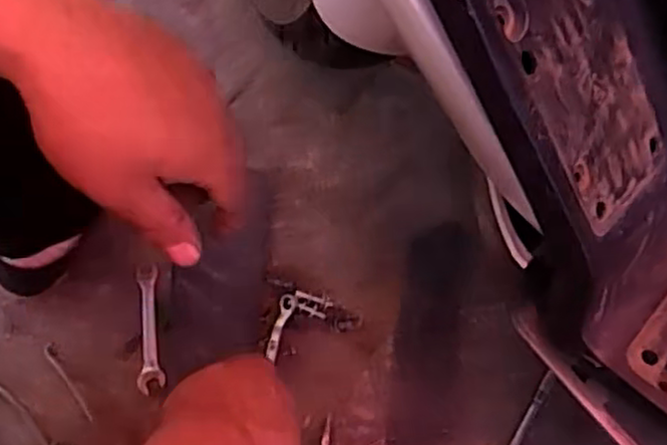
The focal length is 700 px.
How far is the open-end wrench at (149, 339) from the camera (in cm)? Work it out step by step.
Edges: (150, 266), (151, 396)
True size parallel to the image plane ≈ 13.8 cm
Apparent size = √((151 - 150)² + (396 - 266)²) = 130 px
Depth = focal length · true size / apparent size = 700 · 13.8 / 130 = 74.3 cm
